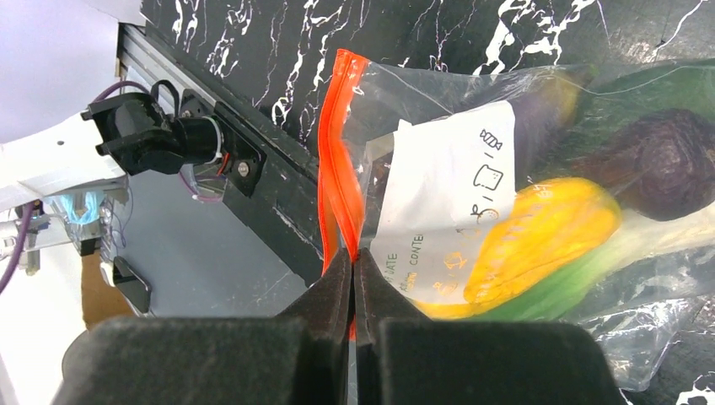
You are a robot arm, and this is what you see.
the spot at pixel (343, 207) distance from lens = 13.3 cm
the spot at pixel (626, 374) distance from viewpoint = 26.5 cm
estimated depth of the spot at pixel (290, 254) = 46.7 cm
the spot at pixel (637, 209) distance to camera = 24.0 cm
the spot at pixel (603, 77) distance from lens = 24.5 cm
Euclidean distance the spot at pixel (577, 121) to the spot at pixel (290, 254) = 34.3 cm
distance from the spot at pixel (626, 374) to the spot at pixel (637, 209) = 12.4 cm
